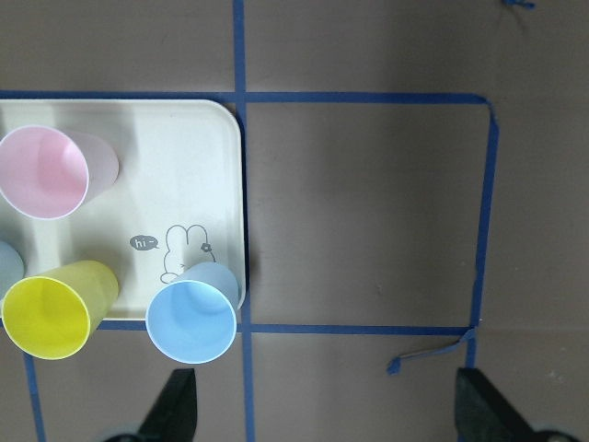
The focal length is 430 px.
Going by the picture, should the yellow cup be shifted right or left to make it more off-centre? -> Left
If the yellow cup slid sideways at a constant speed, which way, left or right, would get it out of the photo sooner? -> Left
In an upside-down mirrored copy of this picture, flipped only top to bottom, which half holds the tray at (170, 214): left or right? -> Left
